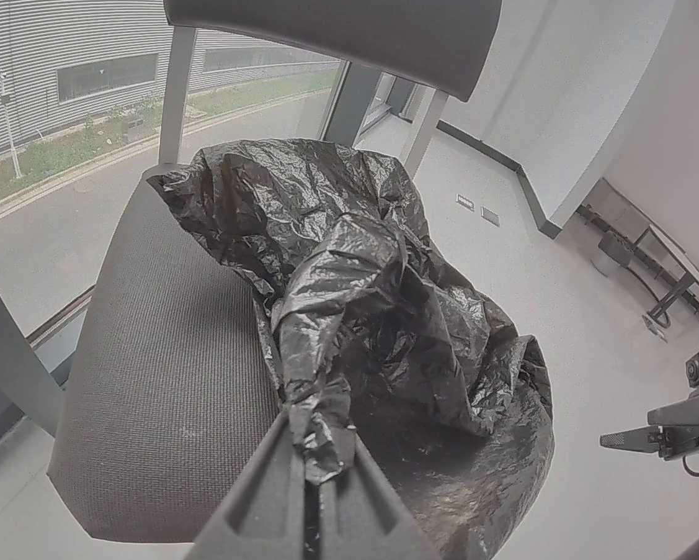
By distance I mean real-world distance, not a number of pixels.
(1) Distance, the point at 288,113 to the point at 202,492? Answer in a sentence.
Solution: They're about 40.7 inches apart.
(2) Taking the point at 167,229 as the closer one, how much farther is the point at 112,149? Tell me briefly.
Solution: Estimated 6.6 inches.
(3) Of the point at 560,451 and the point at 599,218, is the latter farther from the camera? Answer yes or no.
Solution: yes
(4) camera to the point at 202,492 distance pls
Tell me briefly.
Solution: About 6.2 inches.
(5) Is the point at 288,113 less than 20 inches away from where the picture was taken? Answer yes or no.
Solution: no
(6) What's the z-distance of the point at 170,144 from the camera? Answer in a sentence.
Solution: I'd estimate 13.1 inches.
(7) How much is the distance from the point at 170,144 to the point at 560,451? Tell me briefly.
Solution: Just about 45.2 inches.
(8) Work out how far the point at 112,149 is from the point at 599,218. Tell me briefly.
Solution: About 124.9 inches, straight-line.
